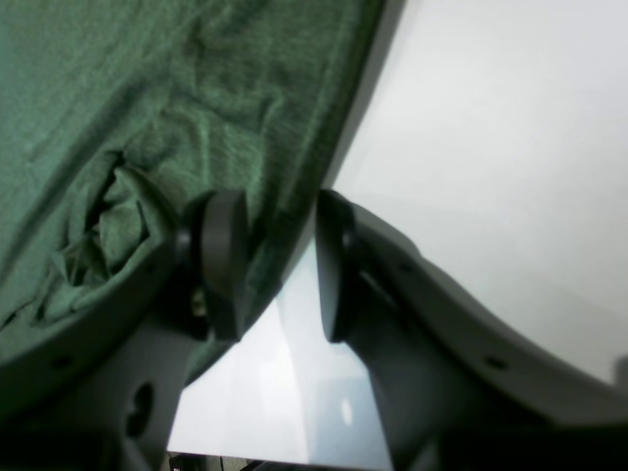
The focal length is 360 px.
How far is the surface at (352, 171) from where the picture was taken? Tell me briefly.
The camera sees the surface at (352, 171) at a depth of 10.2 cm.
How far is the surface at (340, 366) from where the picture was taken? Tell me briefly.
The camera sees the surface at (340, 366) at a depth of 10.9 cm.
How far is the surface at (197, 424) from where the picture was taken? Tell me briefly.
The camera sees the surface at (197, 424) at a depth of 14.5 cm.
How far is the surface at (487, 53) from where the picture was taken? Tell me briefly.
The camera sees the surface at (487, 53) at a depth of 8.4 cm.
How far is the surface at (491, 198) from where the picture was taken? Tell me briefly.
The camera sees the surface at (491, 198) at a depth of 8.5 cm.
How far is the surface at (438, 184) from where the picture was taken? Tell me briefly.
The camera sees the surface at (438, 184) at a depth of 9.1 cm.
